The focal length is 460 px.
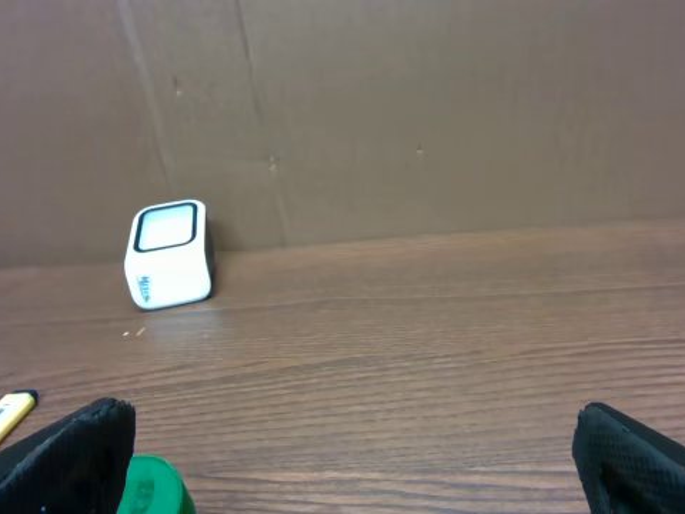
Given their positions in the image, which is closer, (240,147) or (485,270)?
(485,270)

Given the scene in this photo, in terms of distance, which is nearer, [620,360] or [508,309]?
[620,360]

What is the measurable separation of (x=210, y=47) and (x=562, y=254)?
481 millimetres

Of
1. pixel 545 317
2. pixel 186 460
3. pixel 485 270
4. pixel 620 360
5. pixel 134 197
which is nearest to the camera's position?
pixel 186 460

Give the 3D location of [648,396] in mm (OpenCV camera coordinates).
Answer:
(218, 99, 320)

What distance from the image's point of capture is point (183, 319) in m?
0.510

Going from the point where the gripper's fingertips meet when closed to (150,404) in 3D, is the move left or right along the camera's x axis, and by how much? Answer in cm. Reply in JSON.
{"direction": "left", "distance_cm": 16.2}

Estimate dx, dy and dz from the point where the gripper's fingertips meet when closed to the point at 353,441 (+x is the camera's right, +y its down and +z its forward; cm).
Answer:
(0.5, 9.5, 22.8)

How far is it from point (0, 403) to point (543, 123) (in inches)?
24.35

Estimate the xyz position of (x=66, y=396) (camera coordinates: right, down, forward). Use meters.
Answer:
(-0.245, 0.124, 0.415)

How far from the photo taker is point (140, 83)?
0.583 metres

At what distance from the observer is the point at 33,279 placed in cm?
67.8

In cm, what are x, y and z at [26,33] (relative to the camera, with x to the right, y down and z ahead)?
(-39.0, -27.6, 57.5)

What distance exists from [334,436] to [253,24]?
45.9 cm

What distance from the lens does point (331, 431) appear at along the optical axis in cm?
33.4

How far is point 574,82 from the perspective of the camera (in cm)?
52.1

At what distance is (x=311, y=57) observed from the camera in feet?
1.786

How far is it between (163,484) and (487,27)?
52.5 centimetres

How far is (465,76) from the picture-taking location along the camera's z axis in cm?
53.2

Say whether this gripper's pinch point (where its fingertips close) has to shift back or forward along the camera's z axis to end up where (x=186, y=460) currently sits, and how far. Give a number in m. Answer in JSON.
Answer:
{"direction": "forward", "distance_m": 0.234}

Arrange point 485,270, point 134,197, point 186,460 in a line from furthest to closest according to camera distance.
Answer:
point 134,197 > point 485,270 > point 186,460

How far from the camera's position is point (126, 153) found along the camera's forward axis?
2.060 ft

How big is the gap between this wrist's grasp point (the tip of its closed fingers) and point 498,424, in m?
0.259

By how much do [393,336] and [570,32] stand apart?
0.388 meters

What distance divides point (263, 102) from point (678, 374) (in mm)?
506

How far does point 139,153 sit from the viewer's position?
62.5 centimetres

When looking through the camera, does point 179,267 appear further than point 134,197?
No
